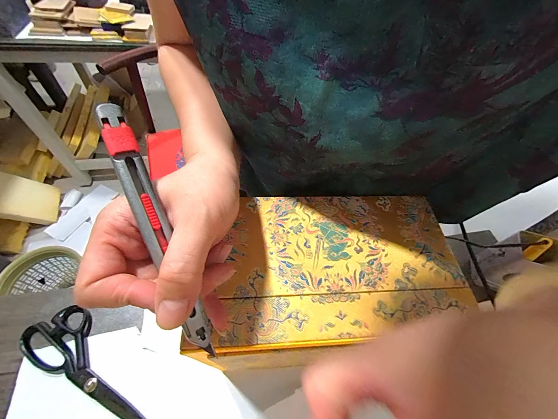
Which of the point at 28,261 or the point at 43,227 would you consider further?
the point at 43,227

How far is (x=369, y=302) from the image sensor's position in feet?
0.644

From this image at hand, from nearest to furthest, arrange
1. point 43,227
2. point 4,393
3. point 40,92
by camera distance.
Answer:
point 4,393 → point 43,227 → point 40,92

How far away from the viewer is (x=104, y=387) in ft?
1.141

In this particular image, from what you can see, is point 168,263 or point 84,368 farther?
point 84,368

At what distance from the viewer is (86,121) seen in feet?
4.514

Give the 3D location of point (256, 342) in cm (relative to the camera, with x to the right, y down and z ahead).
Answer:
(-1.5, 9.1, 17.4)

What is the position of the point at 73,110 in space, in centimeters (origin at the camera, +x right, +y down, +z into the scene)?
(-112.2, -53.9, 139.9)

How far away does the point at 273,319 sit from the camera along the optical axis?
0.184 metres

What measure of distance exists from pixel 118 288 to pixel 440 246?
0.246 meters

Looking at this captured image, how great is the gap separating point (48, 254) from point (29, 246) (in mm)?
359

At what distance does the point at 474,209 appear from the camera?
23.7cm

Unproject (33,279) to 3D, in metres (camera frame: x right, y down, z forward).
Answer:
(-0.902, 0.257, 0.939)

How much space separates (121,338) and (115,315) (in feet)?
0.121

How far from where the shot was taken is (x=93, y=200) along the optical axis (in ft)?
4.422

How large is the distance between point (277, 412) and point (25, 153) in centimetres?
170.8

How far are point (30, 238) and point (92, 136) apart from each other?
537mm

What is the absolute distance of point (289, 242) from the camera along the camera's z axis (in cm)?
21.9

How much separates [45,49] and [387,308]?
1138 millimetres

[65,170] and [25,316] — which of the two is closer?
[25,316]

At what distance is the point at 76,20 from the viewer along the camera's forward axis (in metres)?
0.895

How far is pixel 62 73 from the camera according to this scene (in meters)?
1.534

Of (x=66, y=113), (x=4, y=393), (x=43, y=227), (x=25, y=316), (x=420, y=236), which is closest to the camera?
(x=420, y=236)
